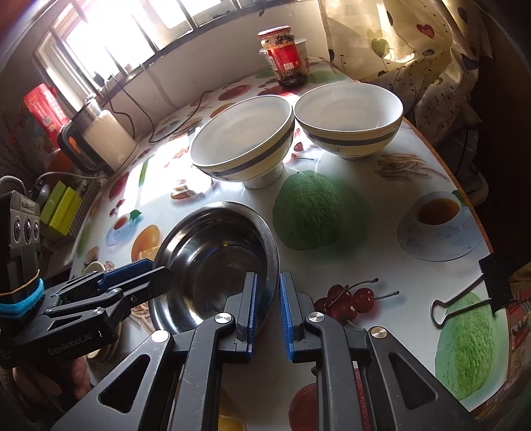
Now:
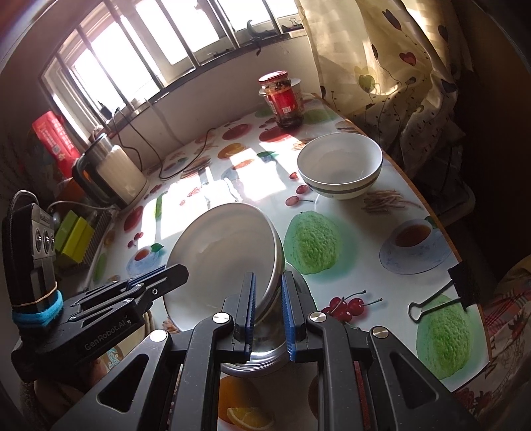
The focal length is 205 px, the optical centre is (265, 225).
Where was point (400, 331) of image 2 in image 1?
[418, 338]
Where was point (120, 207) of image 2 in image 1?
[108, 174]
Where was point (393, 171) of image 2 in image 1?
[411, 134]
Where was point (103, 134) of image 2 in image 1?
[92, 100]
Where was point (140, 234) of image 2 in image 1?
[122, 201]
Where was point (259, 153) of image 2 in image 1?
hidden
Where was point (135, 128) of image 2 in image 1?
[128, 94]
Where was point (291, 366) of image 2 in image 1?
[270, 372]
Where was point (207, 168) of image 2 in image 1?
[198, 128]
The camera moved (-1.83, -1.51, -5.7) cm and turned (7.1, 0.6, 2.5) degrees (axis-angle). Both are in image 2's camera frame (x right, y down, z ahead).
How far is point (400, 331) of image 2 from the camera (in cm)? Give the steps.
Match in image 1: (418, 338)
Lens distortion: too large to triangulate
Estimated depth ≈ 14.7 cm
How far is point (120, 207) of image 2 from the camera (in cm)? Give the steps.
Match in image 1: (108, 174)
Lens distortion: too large to triangulate
Estimated depth ≈ 51.3 cm
